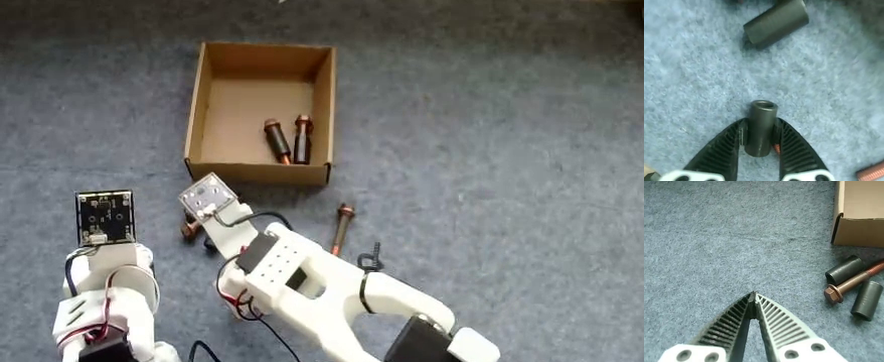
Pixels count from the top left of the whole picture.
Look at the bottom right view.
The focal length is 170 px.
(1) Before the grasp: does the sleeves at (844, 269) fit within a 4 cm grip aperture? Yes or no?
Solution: Yes
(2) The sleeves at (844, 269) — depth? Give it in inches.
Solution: About 6.6 in from the camera.
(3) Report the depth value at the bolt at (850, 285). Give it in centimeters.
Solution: Somewhere near 16.6 cm.
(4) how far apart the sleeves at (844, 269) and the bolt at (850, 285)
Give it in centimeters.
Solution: approx 1.6 cm
